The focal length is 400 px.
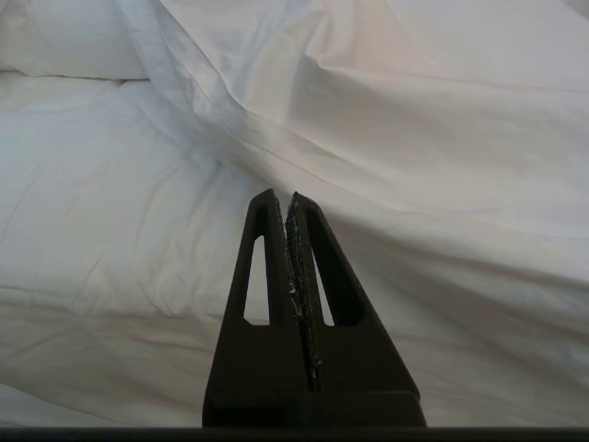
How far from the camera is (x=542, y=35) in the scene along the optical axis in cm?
27.3

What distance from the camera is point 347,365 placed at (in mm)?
75

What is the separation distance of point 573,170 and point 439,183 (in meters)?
0.069

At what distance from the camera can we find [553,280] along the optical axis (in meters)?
0.181

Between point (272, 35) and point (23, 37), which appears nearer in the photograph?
point (272, 35)

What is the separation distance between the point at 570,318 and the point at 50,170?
354mm

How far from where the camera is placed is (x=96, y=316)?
0.910 feet

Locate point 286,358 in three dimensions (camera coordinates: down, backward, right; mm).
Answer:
(26, -76, -2)

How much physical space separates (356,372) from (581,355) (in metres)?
0.174

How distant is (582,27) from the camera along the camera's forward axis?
279 mm

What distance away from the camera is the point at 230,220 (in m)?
0.285

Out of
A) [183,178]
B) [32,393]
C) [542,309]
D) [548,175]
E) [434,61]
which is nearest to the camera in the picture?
[542,309]

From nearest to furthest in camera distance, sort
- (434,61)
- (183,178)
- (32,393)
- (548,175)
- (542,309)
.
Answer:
(542,309) → (548,175) → (434,61) → (183,178) → (32,393)

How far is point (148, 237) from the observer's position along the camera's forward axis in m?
0.280

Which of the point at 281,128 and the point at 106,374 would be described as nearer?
the point at 281,128

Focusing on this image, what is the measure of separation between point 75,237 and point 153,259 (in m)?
0.064

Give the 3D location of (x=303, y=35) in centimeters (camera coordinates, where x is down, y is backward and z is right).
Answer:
(-8.7, -18.8, 0.4)

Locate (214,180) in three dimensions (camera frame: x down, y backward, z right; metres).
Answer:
(-0.032, -0.307, -0.063)

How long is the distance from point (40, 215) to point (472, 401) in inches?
13.67

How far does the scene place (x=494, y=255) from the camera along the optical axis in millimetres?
191

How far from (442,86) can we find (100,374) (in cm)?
34.4

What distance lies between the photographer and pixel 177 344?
296 mm
